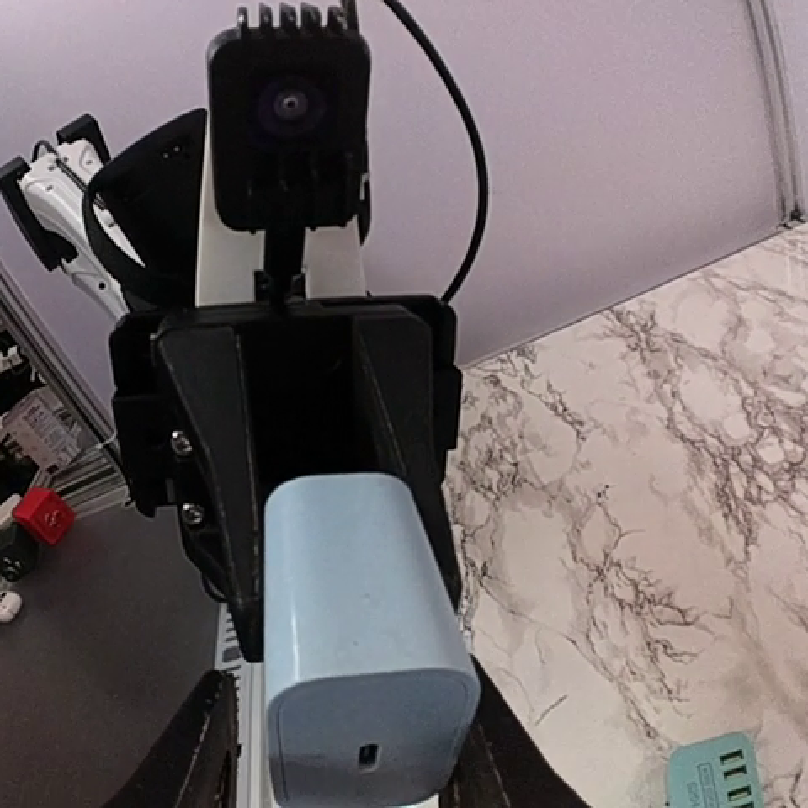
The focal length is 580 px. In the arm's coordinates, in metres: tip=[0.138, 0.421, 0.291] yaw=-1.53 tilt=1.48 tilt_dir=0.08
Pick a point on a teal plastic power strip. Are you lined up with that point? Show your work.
Teal plastic power strip: pixel (712, 773)
Where the gripper would land if it went straight down: (326, 694)
Error right in the image ≈ 0.111 m
Error up in the image ≈ 0.023 m, after correcting for the viewing angle (in raw pixels, the point is below the landing spot)
Image right, in the arm's axes = (cos(yaw), sin(yaw)) = (cos(-1.53), sin(-1.53)) = (0.041, -0.999)
Image up, in the arm's axes = (-sin(yaw), cos(yaw)) = (0.999, 0.041)
Move = error right × image right + error up × image up = 0.111 × (0.041, -0.999) + 0.023 × (0.999, 0.041) = (0.028, -0.110) m
Goal = tip + move = (0.138, 0.421) + (0.028, -0.110) = (0.166, 0.311) m
Distance to move = √(0.028² + (-0.110)²) = 0.114 m
Lined up (within 0.02 m)? 0.114 ≥ 0.02, so no
